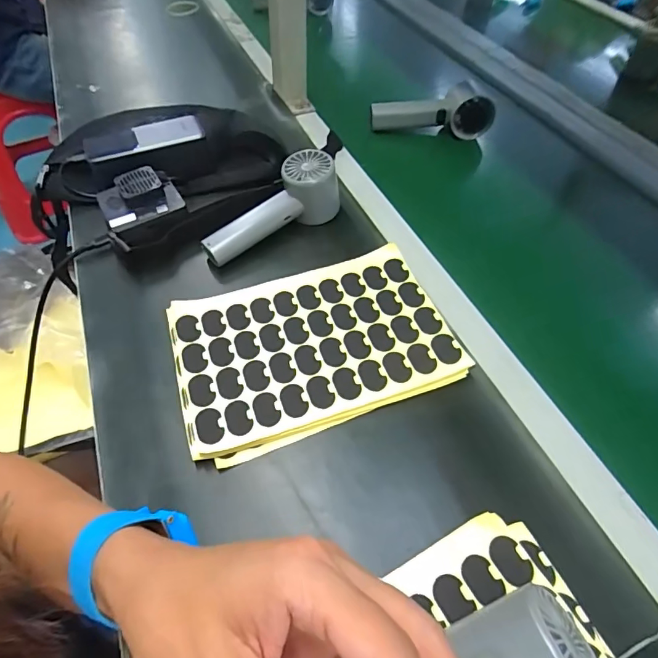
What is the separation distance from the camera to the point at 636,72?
750mm

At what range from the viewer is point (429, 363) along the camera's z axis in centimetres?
37.0

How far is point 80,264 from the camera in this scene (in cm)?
47.3

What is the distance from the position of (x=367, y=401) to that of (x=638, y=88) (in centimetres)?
78.9

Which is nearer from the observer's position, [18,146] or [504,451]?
[504,451]

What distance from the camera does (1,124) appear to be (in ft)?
4.38

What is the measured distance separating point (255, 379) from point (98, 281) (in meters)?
0.21

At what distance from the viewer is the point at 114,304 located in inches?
16.90

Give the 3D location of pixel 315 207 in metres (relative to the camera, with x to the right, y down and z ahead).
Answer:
(-0.014, -0.129, 0.478)

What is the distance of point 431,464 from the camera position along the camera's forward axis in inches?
12.69

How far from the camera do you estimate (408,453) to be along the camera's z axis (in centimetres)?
32.9

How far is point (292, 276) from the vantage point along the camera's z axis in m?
0.43

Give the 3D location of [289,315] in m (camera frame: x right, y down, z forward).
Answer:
(-0.036, -0.012, 0.407)

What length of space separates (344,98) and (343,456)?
999mm

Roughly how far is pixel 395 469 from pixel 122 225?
13.92 inches

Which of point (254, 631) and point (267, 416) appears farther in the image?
point (267, 416)

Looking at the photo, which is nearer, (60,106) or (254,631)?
(254,631)

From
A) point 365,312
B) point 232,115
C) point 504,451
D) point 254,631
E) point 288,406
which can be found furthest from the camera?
point 232,115

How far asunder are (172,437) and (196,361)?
6.4 centimetres

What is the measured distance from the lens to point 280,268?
1.468ft

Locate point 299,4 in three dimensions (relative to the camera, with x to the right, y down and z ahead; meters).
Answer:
(-0.041, -0.448, 0.625)

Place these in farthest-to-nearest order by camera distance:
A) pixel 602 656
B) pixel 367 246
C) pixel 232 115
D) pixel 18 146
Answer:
1. pixel 18 146
2. pixel 232 115
3. pixel 367 246
4. pixel 602 656

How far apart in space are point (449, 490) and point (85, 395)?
0.66m
